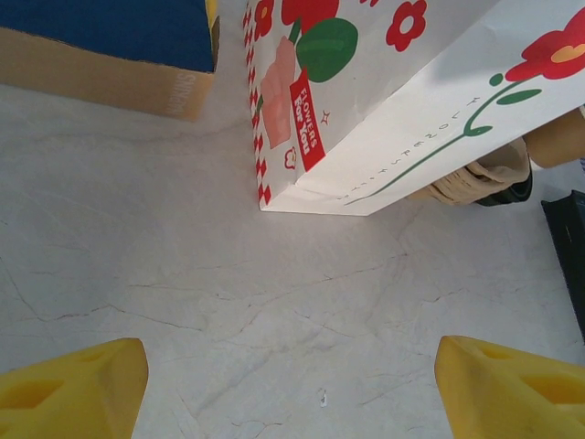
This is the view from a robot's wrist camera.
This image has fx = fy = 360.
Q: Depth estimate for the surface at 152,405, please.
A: 21.1 centimeters
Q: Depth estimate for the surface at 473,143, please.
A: 21.6 centimeters
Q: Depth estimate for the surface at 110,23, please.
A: 24.0 centimeters
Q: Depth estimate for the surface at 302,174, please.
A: 23.6 centimeters
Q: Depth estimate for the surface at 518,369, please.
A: 7.1 centimeters
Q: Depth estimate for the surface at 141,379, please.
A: 9.1 centimeters
